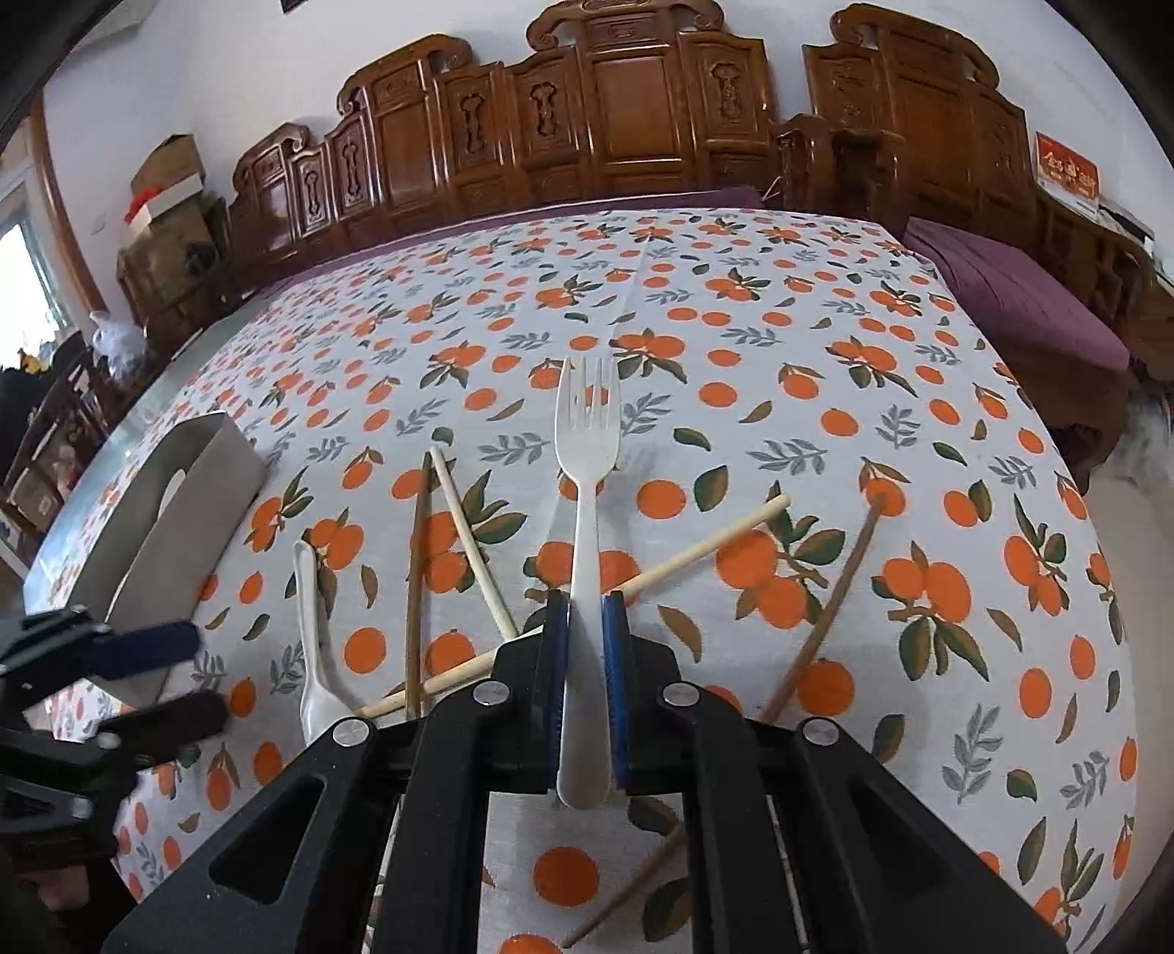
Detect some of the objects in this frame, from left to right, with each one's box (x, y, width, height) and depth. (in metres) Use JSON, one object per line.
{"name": "white plastic spoon", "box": [294, 540, 58, 206], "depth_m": 0.149}
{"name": "light wooden chopstick", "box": [358, 493, 432, 225], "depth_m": 0.155}
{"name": "brown wooden chopstick", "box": [405, 451, 26, 268], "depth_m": 0.194}
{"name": "light wooden chopstick", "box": [430, 443, 88, 197], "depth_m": 0.166}
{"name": "brown wooden chopstick", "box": [560, 822, 126, 127], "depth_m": 0.107}
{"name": "brown wooden chopstick", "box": [759, 495, 124, 229], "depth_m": 0.133}

